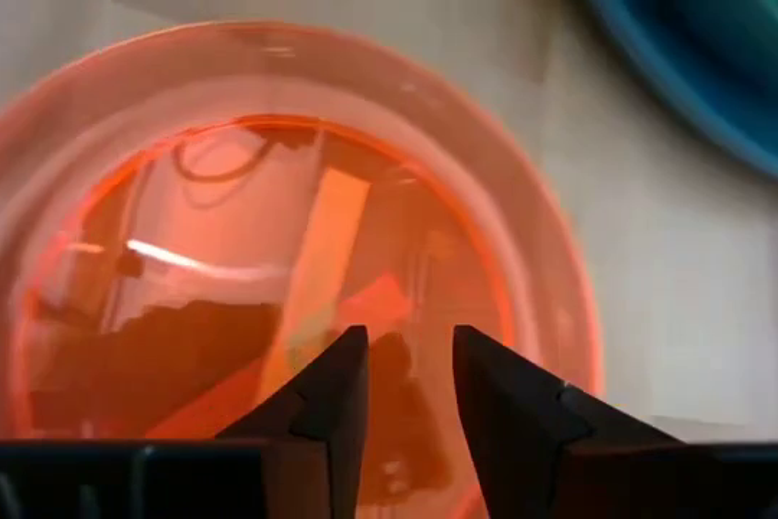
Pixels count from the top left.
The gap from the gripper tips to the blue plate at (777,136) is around 160 millimeters.
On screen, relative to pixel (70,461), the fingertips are higher.
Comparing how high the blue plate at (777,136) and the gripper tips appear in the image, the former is higher.
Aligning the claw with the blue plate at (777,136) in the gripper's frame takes 135 millimeters right and 40 millimeters up.
